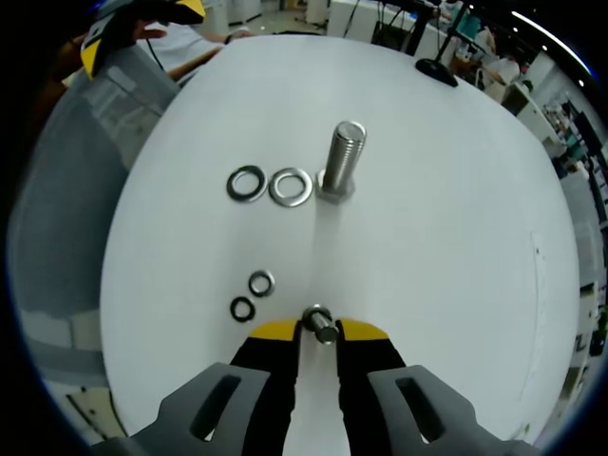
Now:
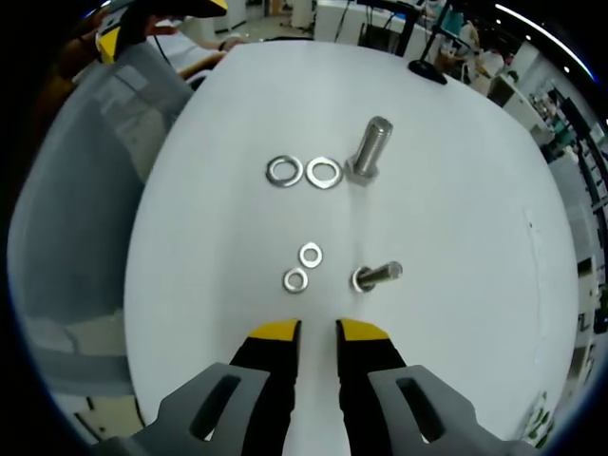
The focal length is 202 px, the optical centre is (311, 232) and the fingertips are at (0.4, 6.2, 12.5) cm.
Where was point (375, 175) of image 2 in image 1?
[351, 192]
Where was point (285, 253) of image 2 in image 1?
[237, 277]
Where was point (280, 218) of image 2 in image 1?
[236, 238]
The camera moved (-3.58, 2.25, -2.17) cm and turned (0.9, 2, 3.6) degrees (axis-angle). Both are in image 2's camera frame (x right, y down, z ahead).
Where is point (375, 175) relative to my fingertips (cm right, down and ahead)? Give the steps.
Match in image 1: (351, 192)
Lens distortion: too large to triangulate
Depth by eye ~ 17.7 cm
Right of the camera ~ 6.0 cm
Down from the camera ~ -5.3 cm
From the fingertips = (right, down, depth) - fingertips = (6.0, -5.3, 17.7) - (0.4, 6.2, 12.5) = (5.6, -11.5, 5.2) cm
If I closed now, would that point be between the fingertips? no
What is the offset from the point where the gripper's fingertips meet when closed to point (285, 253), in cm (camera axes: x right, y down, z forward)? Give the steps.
Match in image 1: (237, 277)
Lens distortion: too large to triangulate
Depth by eye ~ 15.5 cm
Right of the camera = (x - centre x) * depth / focal length = (285 - 311) * 15.5 / 202 = -2.0 cm
Down from the camera = (y - centre y) * depth / focal length = (253 - 232) * 15.5 / 202 = 1.6 cm
From the fingertips = (right, down, depth) - fingertips = (-2.0, 1.6, 15.5) - (0.4, 6.2, 12.5) = (-2.4, -4.6, 3.0) cm
If I closed now, would that point be between the fingertips? no
